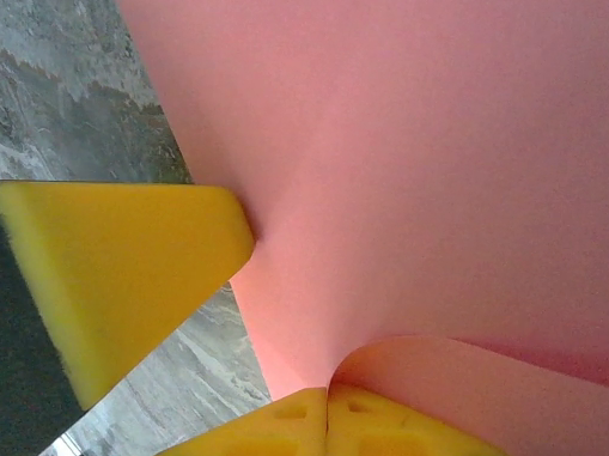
Input: What's the distance from my viewpoint to pixel <186, 194> in mm? Leave out the unit.
Output: 83
Input: Roughly how much farther back than pixel <584, 41> is pixel <206, 406> in mm? Leave out the unit.
Output: 110
Input: Can you tell if pixel <253, 225> is closer to the camera than pixel <470, 397>? Return a boolean.
Output: False
Input: is pixel <546, 423> further away than 24 mm from cam
Return a boolean.
Output: True
Input: Estimate the distance from the camera to pixel <150, 96>. Report lengths in mm. Leave out the unit.
Output: 104
